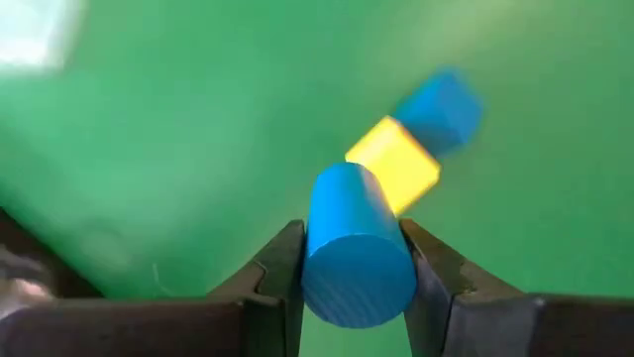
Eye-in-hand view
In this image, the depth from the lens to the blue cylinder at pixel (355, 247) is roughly 3.0 inches.
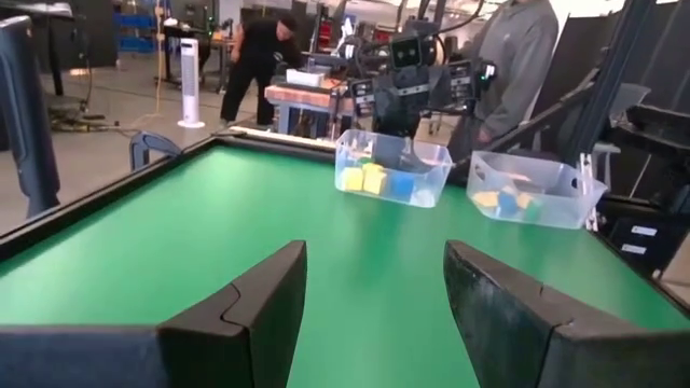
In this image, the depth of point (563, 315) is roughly 2.4 inches.
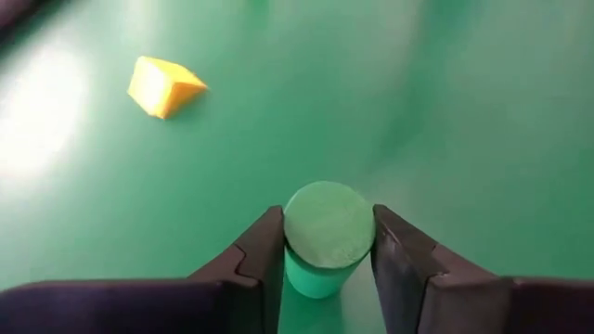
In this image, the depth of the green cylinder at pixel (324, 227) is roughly 3.8 inches.
